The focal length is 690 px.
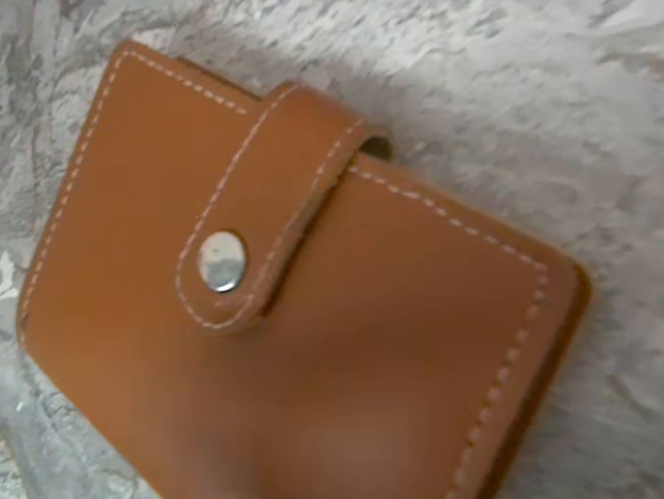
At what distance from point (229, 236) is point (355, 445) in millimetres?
39

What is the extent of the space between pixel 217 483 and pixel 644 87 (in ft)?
0.314

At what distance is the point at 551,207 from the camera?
0.379 feet

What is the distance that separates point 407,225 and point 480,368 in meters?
0.023

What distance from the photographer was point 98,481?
167mm

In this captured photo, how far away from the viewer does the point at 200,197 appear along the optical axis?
129 millimetres

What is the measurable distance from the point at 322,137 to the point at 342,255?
1.9cm

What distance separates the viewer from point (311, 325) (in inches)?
4.57

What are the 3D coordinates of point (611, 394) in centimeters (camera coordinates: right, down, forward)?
(4.3, 2.1, 11.0)

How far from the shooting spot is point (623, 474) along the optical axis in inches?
4.26

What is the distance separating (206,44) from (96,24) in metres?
0.041

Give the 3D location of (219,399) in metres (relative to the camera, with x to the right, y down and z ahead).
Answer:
(-0.021, 0.025, 0.125)

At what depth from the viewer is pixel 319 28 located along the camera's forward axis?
0.142m

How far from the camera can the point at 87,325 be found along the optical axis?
0.144 m

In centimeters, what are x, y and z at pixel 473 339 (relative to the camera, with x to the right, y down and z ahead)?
(2.0, 1.2, 10.3)

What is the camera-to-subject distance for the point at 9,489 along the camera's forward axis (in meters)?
0.184

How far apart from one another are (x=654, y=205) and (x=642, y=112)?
0.014 meters

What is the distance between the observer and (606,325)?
111 mm
